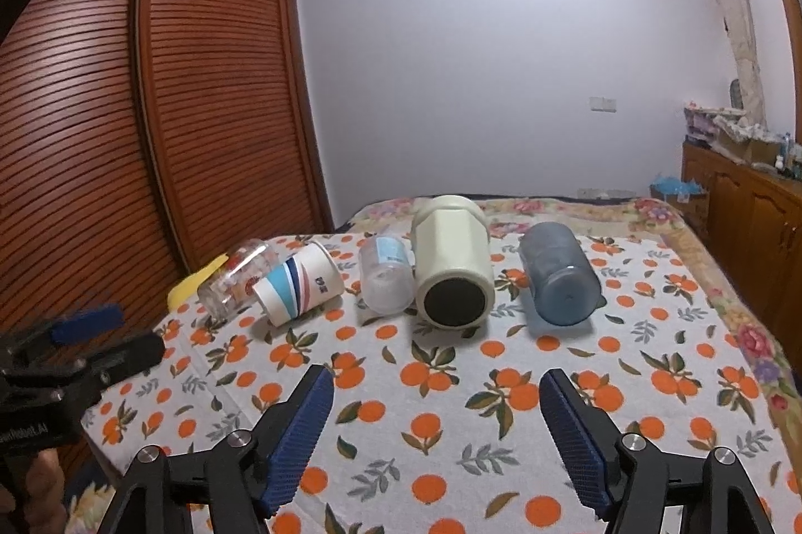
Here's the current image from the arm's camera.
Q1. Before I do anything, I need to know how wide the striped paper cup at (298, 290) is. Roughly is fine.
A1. Approx. 2 inches.

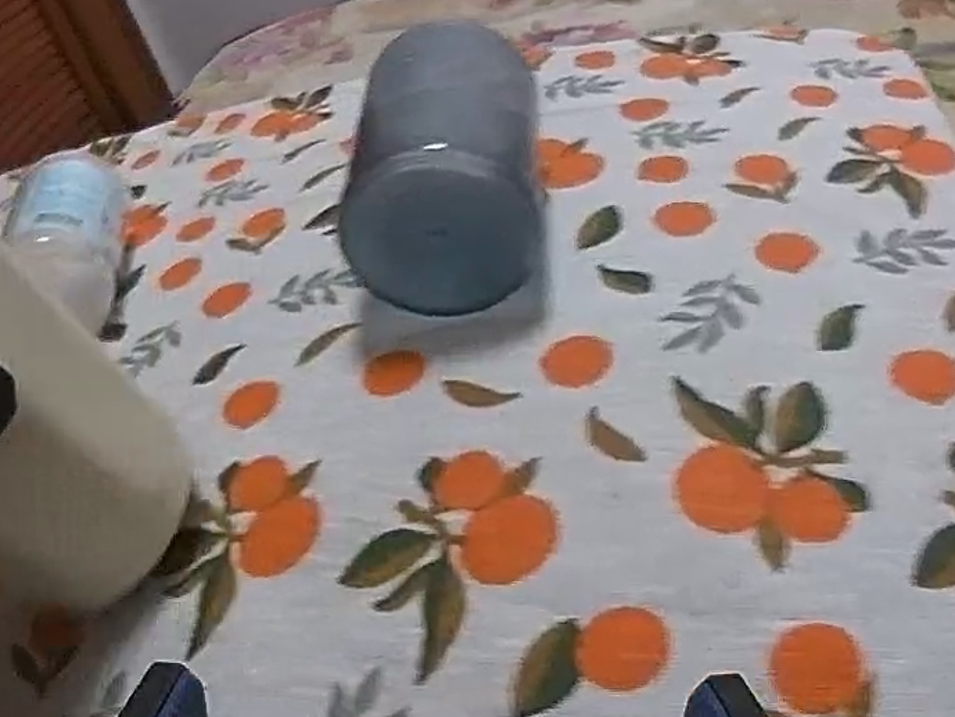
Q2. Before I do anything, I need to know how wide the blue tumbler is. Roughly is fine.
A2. Approx. 2 inches.

